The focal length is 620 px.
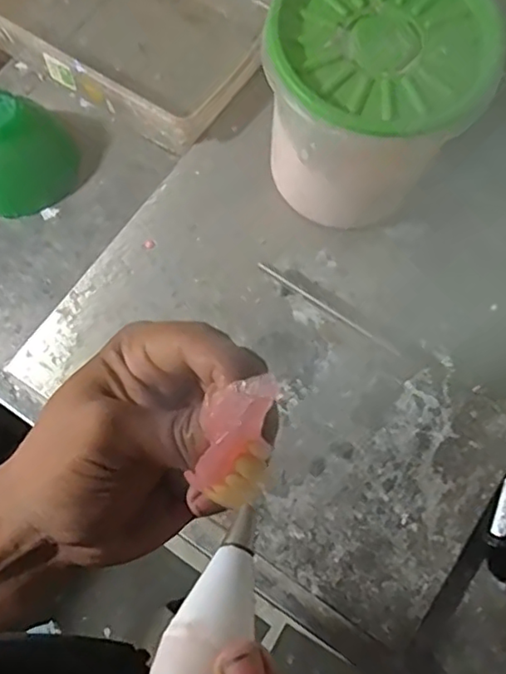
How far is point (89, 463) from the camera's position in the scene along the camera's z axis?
0.218 metres

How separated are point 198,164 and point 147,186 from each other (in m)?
0.055

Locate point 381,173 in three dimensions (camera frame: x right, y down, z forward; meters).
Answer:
(0.117, -0.149, 0.579)

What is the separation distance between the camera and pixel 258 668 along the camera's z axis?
5.34 inches

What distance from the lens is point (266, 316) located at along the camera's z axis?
0.578 meters

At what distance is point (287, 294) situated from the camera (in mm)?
582

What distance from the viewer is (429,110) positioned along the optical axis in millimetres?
464

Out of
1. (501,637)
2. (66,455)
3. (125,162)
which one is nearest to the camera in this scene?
(66,455)

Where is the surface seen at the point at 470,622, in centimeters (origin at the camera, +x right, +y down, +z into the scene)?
(18.4, 24.2, 52.0)

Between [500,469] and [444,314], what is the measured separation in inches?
5.71

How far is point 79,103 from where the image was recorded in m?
0.668

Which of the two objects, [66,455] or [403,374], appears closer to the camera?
[66,455]

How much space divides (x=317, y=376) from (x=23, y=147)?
1.173 feet

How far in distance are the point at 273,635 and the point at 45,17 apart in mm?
1187

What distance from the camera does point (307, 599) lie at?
51.9cm

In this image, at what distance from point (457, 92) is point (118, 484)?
0.395 meters

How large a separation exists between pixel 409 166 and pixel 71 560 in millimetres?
456

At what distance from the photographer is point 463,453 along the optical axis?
1.793ft

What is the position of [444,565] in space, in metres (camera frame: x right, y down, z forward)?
(0.160, 0.191, 0.516)

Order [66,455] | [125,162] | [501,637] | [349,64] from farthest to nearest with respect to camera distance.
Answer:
1. [125,162]
2. [501,637]
3. [349,64]
4. [66,455]

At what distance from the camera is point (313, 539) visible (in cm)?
51.7

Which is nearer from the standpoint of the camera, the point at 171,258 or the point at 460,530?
the point at 460,530
